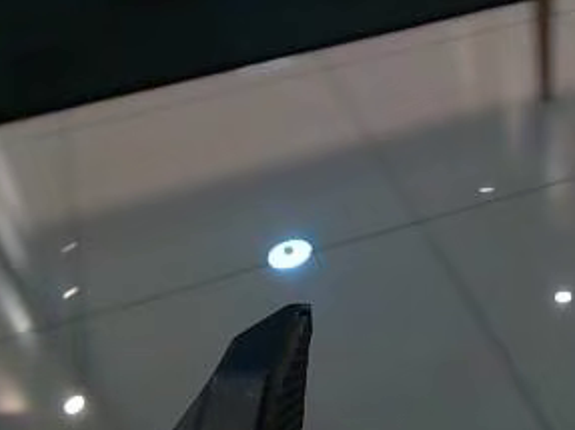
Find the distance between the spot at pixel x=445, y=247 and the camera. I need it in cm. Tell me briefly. The spot at pixel x=445, y=247 sits about 119.9 cm away.
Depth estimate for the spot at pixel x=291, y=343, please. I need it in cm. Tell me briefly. Depth: 9.3 cm.
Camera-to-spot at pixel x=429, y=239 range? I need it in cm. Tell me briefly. I'd say 121.4 cm.
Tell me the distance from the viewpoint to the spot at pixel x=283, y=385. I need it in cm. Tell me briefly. It's about 8.7 cm away.
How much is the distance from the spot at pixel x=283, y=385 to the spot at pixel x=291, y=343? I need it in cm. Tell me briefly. approx 0.7 cm
